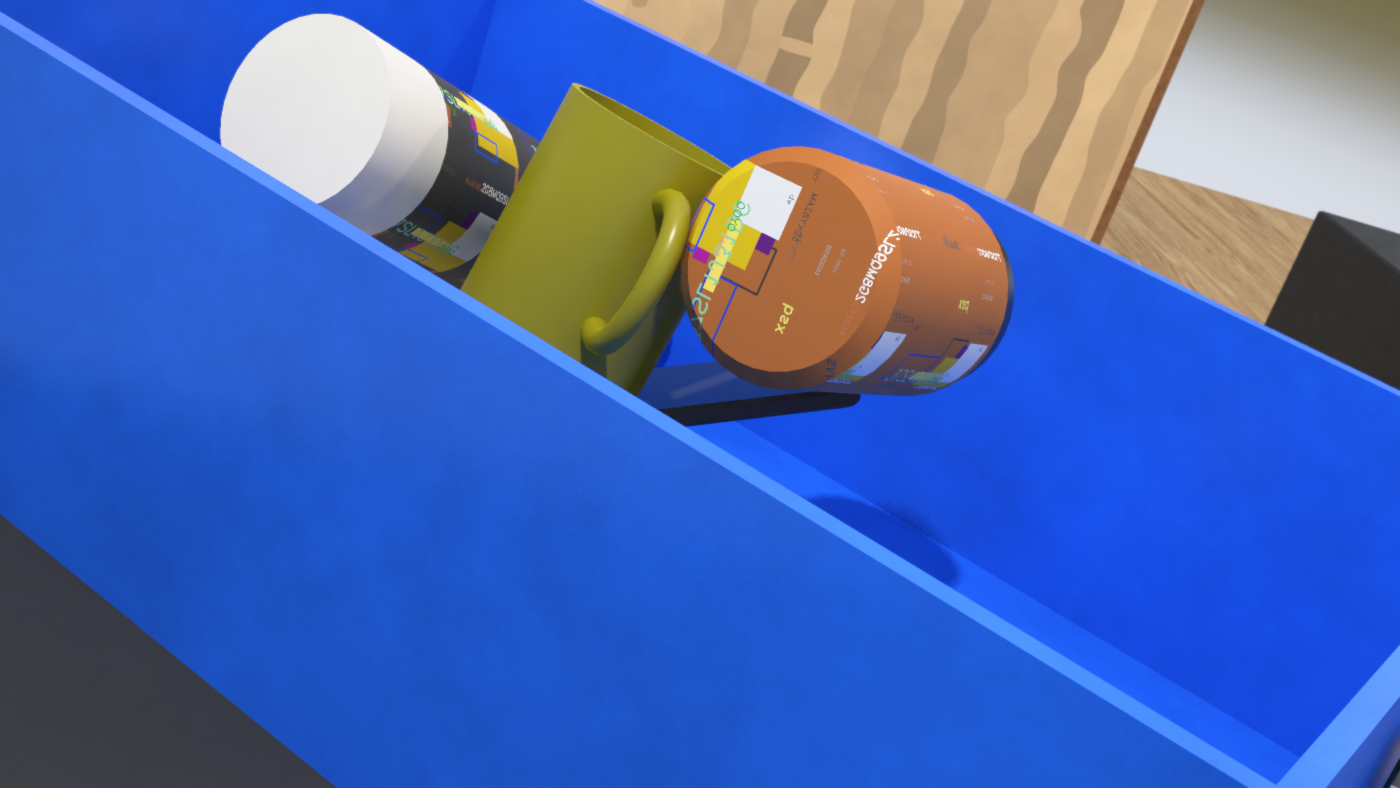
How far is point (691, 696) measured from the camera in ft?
1.593

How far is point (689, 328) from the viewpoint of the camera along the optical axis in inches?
37.21

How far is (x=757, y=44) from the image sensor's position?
4.094ft

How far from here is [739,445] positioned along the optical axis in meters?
0.911

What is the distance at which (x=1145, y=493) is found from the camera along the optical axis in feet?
2.681

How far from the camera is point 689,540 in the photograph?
0.478m

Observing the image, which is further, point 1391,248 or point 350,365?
point 1391,248

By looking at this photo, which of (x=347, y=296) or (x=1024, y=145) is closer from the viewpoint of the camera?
(x=347, y=296)

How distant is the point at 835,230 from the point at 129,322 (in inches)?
9.38

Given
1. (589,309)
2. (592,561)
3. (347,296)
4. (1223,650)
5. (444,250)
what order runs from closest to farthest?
(592,561)
(347,296)
(589,309)
(444,250)
(1223,650)

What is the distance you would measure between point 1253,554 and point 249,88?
1.549ft

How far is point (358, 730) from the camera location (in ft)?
1.843

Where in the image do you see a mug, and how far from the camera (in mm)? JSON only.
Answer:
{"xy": [598, 237], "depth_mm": 656}

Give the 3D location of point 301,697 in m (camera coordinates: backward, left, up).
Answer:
(-0.574, 0.128, -0.098)

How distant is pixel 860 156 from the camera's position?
0.873 meters

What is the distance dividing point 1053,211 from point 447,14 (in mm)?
549

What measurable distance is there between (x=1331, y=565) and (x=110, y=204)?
20.59 inches

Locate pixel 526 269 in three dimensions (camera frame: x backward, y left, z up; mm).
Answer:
(-664, 65, 46)
